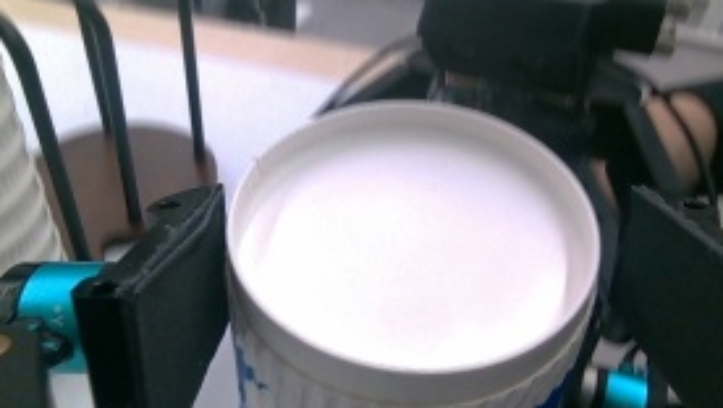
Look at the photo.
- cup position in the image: (412, 320)
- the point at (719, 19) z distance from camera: 262 centimeters
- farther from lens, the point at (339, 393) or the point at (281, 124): the point at (281, 124)
